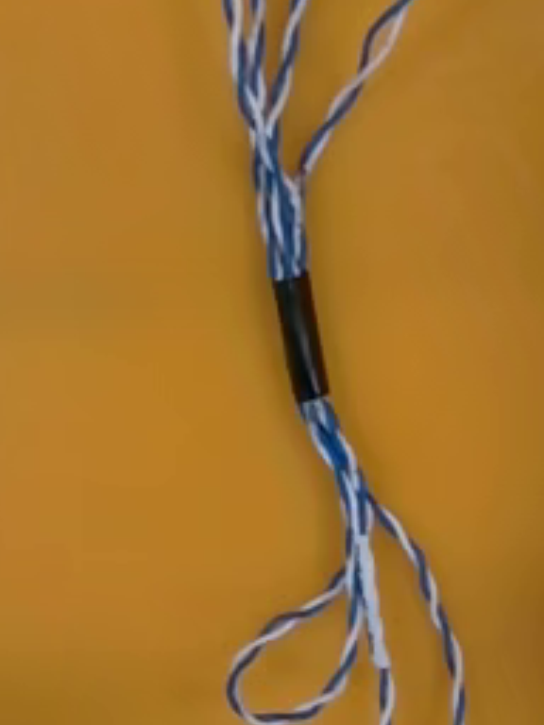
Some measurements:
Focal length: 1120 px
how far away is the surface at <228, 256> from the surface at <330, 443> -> 3.3 cm
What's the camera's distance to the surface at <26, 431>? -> 18.0 cm
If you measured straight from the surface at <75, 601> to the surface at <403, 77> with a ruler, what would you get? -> 9.9 cm
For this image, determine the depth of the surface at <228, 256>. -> 17.4 cm
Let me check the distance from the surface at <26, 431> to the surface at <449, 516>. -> 6.9 cm
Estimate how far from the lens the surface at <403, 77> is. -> 16.9 cm
